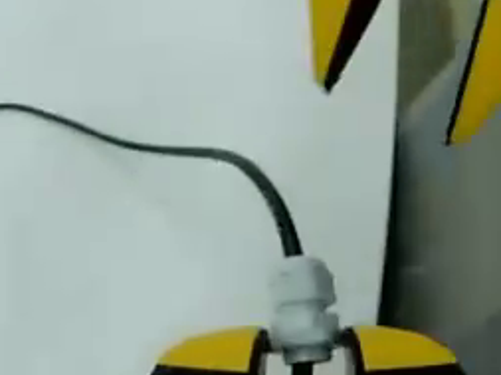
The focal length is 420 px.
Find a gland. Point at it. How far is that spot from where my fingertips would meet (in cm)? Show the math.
Where the fingertips would meet: at (314, 335), depth: about 11.6 cm
Gland: at (301, 302), depth: about 11.0 cm
Forward = object depth - fingertip depth = 11.0 - 11.6 = -0.6 cm
Right of the fingertips: about -0.4 cm
Down from the fingertips: about -1.3 cm
Total distance = sqrt(forward^2 + right^2 + down^2) = sqrt((-0.6)^2 + (-0.4)^2 + (-1.3)^2) = 1.5 cm
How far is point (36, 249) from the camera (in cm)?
27.1
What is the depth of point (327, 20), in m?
0.119
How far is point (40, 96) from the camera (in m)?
0.366
